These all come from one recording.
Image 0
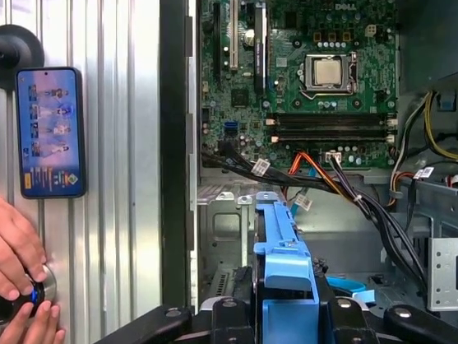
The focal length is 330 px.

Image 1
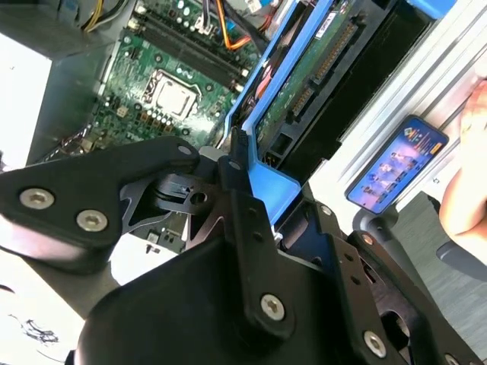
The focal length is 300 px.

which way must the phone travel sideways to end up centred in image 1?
Left
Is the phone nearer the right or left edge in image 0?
Left
